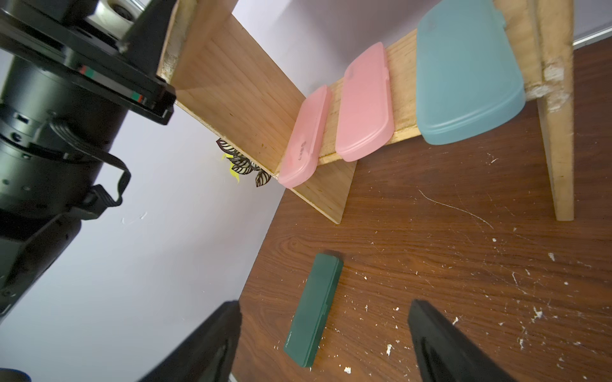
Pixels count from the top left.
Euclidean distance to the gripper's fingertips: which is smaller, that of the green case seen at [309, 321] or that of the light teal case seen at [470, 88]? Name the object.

The light teal case.

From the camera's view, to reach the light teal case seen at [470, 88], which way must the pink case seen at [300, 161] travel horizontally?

Right.

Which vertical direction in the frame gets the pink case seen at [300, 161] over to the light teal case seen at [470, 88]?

Up.

